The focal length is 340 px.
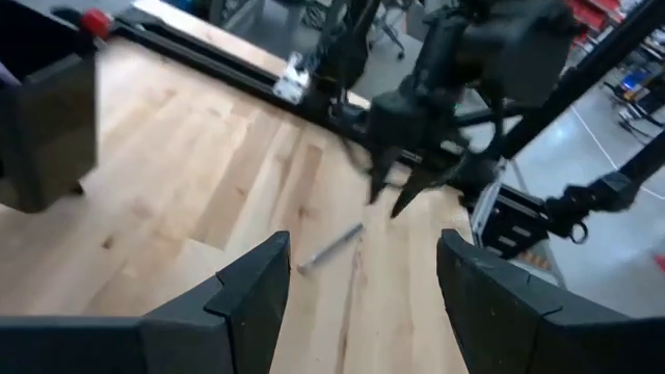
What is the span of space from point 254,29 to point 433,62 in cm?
248.3

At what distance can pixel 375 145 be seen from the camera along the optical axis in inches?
14.02

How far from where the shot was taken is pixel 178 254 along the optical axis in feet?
1.261

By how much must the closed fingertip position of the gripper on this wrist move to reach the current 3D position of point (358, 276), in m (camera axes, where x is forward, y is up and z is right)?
(0.361, -0.102, 0.024)

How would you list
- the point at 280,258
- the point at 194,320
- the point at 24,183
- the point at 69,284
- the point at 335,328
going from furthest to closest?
the point at 335,328
the point at 69,284
the point at 24,183
the point at 280,258
the point at 194,320

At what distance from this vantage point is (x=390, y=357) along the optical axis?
16.19 inches

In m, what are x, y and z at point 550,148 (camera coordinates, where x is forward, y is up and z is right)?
(3.326, 0.417, 2.146)

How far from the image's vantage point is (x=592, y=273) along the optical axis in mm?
2313

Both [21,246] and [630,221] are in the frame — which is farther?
[630,221]

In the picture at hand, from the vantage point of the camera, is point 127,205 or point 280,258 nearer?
point 280,258

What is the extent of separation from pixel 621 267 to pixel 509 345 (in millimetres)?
3334

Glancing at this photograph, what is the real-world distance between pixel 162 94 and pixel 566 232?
875 mm

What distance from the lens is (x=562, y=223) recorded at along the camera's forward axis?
754mm

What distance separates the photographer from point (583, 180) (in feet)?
10.309

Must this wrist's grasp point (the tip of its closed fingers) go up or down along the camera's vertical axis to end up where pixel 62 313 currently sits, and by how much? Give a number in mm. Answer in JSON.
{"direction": "down", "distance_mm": 94}

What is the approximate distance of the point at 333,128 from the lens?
26.07 inches

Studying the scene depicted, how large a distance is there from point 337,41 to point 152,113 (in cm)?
30.8

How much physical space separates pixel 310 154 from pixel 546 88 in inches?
15.36

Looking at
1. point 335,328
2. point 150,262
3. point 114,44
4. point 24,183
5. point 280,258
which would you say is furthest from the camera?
point 114,44

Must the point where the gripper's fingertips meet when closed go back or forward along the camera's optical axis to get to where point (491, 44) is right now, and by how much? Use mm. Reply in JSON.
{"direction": "forward", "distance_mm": 145}

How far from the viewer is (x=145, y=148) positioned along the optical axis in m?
0.459

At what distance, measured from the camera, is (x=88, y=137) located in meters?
0.297

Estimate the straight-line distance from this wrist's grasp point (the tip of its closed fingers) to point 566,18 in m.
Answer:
0.256

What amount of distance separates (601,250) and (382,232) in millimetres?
2856

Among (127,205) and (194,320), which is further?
(127,205)

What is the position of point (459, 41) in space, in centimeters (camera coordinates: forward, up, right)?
(28.9, 12.9, 10.8)

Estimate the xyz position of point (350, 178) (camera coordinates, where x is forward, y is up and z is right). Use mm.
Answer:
(598, 21, 28)
